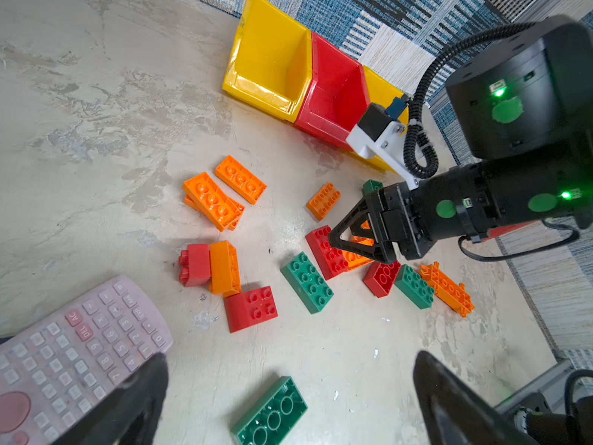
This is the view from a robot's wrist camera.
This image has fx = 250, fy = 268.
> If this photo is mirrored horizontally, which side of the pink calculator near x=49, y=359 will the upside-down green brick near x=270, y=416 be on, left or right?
left
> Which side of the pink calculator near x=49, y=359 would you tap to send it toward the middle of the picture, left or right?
left
